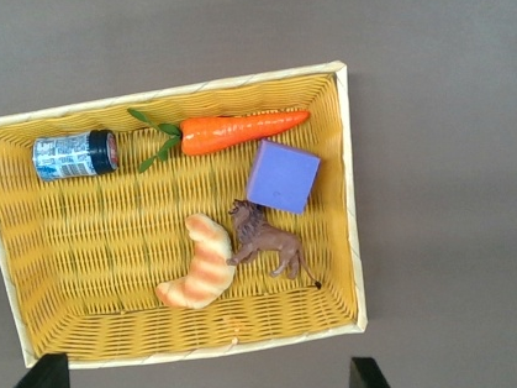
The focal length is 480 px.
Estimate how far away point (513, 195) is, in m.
0.560
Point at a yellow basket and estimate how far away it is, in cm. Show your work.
Position in the image: (4, 227)
Endpoints: (154, 93), (199, 357)
Span in the image = √((199 - 154)² + (357 - 93)²) = 268 px
Real span ≈ 29.1 cm
Depth = focal length × real span / span in the image = 480 × 29.1 / 268 = 52.1 cm
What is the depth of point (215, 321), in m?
0.561
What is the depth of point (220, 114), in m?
0.520
